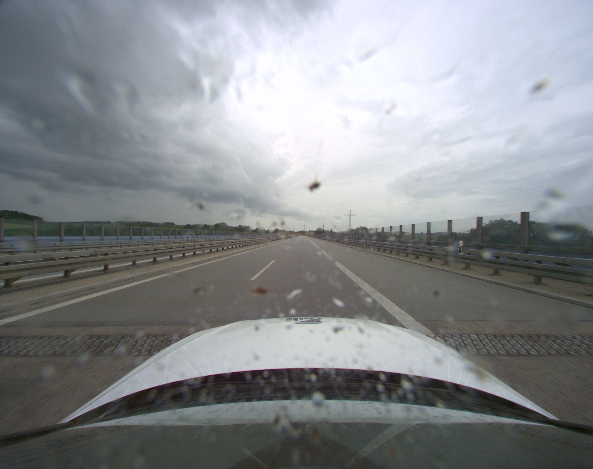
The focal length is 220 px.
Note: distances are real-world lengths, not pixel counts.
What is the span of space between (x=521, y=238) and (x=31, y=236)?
3157cm

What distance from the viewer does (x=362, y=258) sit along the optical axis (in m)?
14.1

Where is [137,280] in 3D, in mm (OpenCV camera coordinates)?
(-5605, 1599, 7625)

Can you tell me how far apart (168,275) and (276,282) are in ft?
14.9

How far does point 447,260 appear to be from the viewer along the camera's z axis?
10.2 meters

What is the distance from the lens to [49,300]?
533 cm

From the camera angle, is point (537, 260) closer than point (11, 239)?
Yes

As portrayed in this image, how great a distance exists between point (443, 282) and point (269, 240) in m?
42.2

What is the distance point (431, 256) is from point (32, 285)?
49.4 feet

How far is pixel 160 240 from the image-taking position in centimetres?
3233

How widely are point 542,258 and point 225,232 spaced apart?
62629 mm

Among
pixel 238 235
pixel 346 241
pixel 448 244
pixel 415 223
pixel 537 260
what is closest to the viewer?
pixel 537 260

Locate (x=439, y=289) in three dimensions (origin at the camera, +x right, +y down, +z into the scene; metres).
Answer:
(3.72, 1.48, 5.93)

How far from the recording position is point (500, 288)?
19.5 ft

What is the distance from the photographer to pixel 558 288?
5.67 metres

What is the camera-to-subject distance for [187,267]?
1077 centimetres

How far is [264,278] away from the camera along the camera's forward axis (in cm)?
771

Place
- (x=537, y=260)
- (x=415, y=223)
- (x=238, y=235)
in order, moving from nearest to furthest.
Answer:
(x=537, y=260) → (x=415, y=223) → (x=238, y=235)

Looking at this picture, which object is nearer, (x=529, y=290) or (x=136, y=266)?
(x=529, y=290)

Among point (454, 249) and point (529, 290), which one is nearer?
point (529, 290)

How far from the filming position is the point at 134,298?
5427 millimetres

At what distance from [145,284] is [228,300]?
12.2 ft

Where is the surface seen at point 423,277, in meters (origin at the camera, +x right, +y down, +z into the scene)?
(4.25, 1.50, 7.65)
